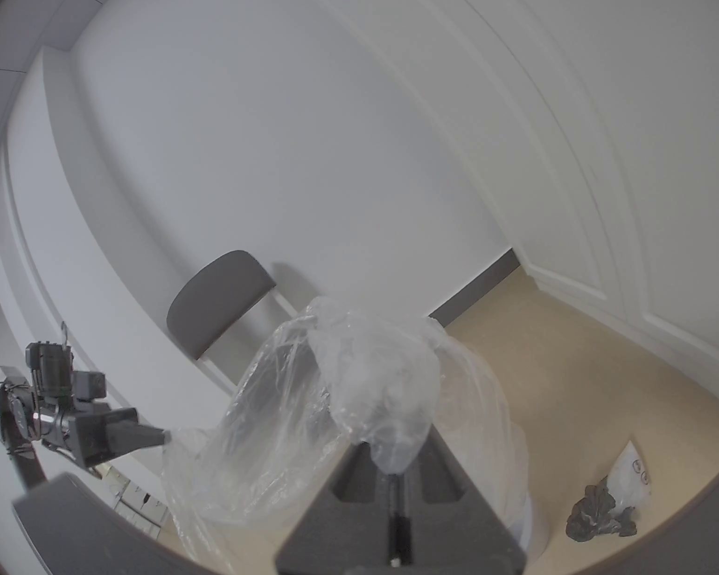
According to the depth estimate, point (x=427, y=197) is 32.5 inches from the camera.
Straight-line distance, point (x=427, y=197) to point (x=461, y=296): 16.6 inches.
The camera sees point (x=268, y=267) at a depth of 36.2 inches.
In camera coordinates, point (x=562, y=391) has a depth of 16.3 inches.
